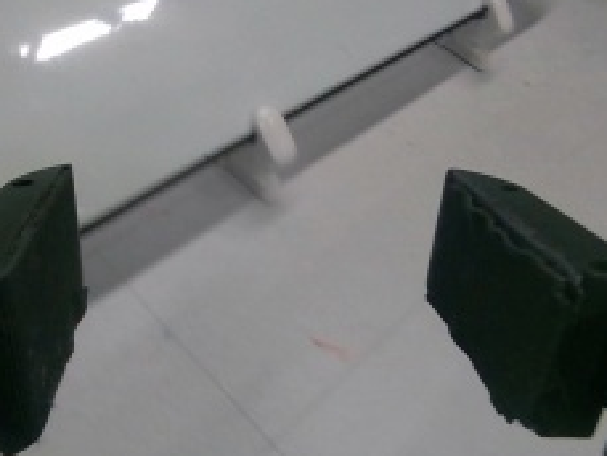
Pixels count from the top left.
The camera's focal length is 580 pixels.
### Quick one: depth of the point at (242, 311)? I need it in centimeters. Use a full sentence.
Relative to the camera, the point at (242, 311) sits at a depth of 20.4 cm.

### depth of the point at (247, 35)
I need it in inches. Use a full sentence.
From where the picture was taken, the point at (247, 35) is about 8.5 in away.

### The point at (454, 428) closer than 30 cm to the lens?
Yes.

